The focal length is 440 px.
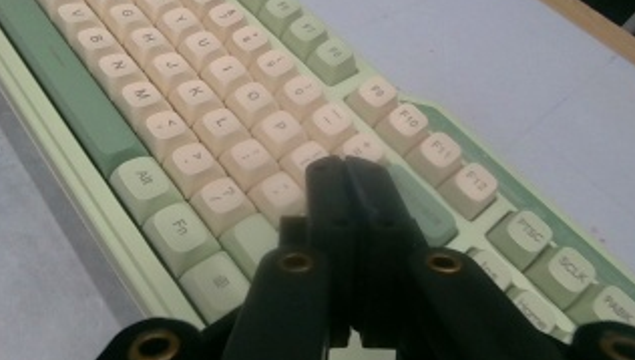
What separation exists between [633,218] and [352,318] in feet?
0.767

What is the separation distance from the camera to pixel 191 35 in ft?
0.652

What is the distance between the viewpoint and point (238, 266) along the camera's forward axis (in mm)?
145

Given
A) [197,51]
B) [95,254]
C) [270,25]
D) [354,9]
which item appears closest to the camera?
[95,254]

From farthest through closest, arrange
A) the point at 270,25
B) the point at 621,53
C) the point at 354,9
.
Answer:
1. the point at 621,53
2. the point at 354,9
3. the point at 270,25

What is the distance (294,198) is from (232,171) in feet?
0.086

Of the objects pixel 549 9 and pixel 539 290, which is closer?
pixel 539 290

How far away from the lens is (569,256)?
0.162 meters

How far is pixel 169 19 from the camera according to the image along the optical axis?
0.198 m

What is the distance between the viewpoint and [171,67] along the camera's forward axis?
7.19 inches

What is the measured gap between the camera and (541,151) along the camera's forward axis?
25.6 centimetres

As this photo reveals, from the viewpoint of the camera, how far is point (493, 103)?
271mm

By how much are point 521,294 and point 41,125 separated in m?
0.187

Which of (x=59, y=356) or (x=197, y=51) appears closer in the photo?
(x=59, y=356)

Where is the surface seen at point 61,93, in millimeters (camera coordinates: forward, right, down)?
(164, -98, -33)

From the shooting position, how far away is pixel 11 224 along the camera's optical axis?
159 mm

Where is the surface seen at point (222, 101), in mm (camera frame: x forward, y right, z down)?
(183, -40, -33)

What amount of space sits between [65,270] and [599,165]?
28.2 cm

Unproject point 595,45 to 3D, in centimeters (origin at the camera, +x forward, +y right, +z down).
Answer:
(34.2, 21.6, -10.5)

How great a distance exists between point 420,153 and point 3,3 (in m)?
0.190

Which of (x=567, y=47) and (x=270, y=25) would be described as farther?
(x=567, y=47)

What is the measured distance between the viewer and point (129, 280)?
14.1 cm

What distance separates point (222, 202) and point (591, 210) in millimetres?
201
